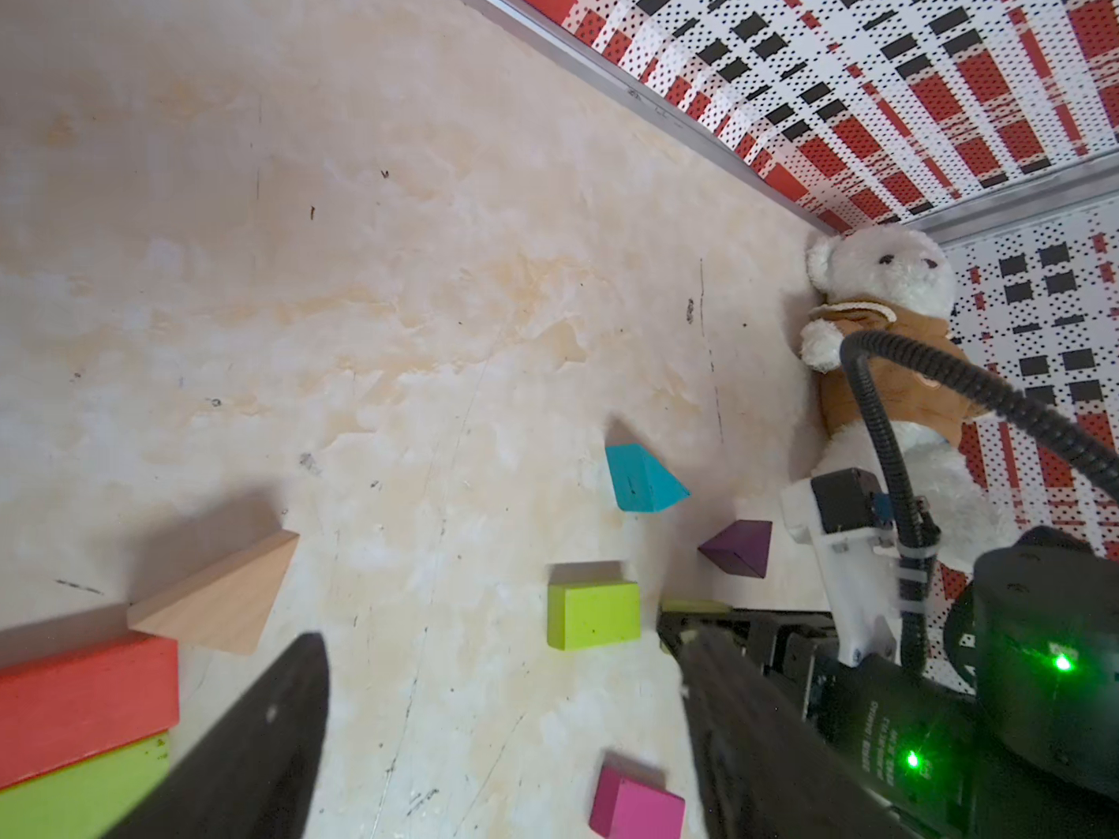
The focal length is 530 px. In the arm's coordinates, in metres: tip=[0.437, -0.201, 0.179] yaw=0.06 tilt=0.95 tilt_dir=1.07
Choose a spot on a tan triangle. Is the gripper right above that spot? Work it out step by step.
Tan triangle: at (223, 600)
Spot straight below the gripper: (272, 589)
Error right in the picture ≈ -0.023 m
Error up in the picture ≈ -0.001 m
Picture right, in the arm's axes = (cos(yaw), sin(yaw)) = (cos(0.06), sin(0.06)) = (0.998, 0.060)
Picture up, in the arm's axes = (-sin(yaw), cos(yaw)) = (-0.060, 0.998)
Move = error right × picture right + error up × picture up = -0.023 × (0.998, 0.060) + (-0.001) × (-0.060, 0.998) = (-0.023, -0.002) m
Goal = tip + move = (0.437, -0.201) + (-0.023, -0.002) = (0.414, -0.203) m
Length of the move = √((-0.023)² + (-0.002)²) = 0.023 m
Lined up (within 0.02 m)? 0.023 ≥ 0.02, so no
